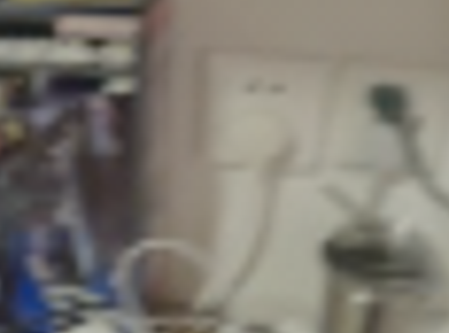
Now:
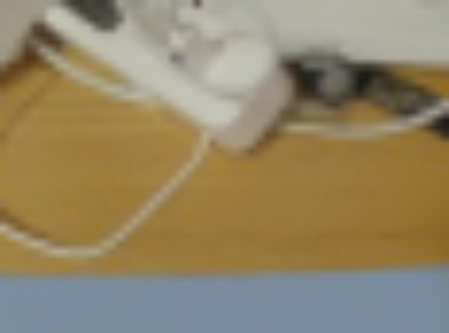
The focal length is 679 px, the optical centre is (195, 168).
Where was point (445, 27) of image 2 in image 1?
out of view
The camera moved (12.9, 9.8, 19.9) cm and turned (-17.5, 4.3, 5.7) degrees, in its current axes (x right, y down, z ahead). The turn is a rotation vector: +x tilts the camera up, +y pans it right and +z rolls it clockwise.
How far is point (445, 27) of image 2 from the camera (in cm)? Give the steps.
In image 1: out of view, so can't triangulate
Estimated depth ≈ 32.3 cm
